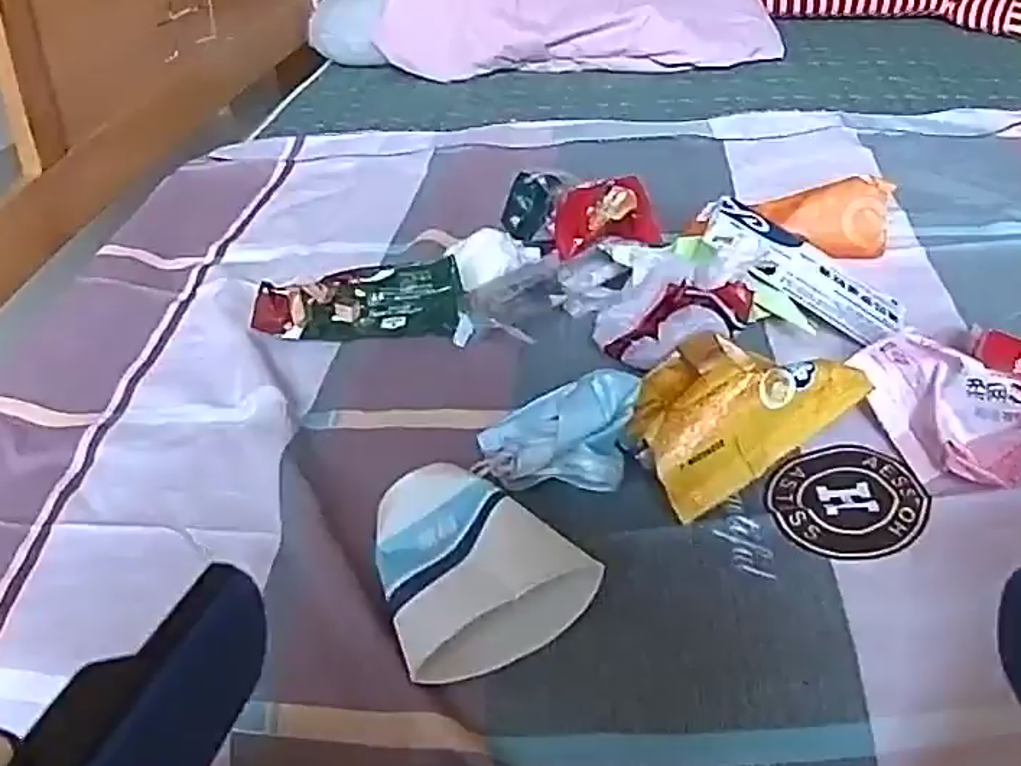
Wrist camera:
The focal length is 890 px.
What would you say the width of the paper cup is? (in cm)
7.8
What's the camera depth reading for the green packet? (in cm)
55.8
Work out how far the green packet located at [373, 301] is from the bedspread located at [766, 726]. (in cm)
36.6
